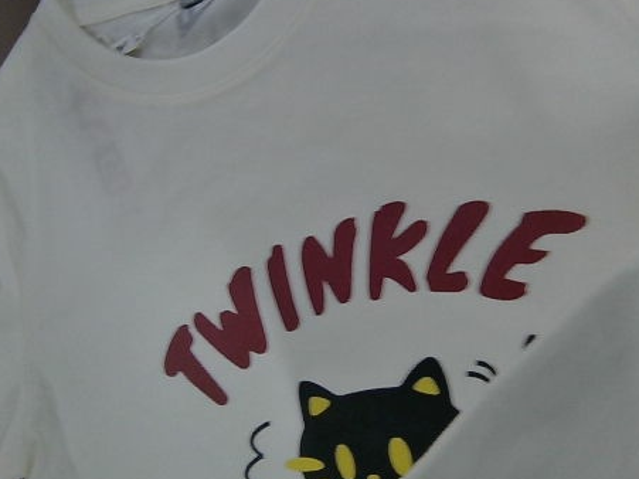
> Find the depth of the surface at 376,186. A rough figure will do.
About 33 cm from the camera.
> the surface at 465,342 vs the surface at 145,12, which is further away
My answer is the surface at 145,12.
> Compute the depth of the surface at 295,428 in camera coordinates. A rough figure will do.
Around 34 cm.
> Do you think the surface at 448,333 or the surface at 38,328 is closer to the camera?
The surface at 448,333, it seems.
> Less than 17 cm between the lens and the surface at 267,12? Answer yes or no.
no
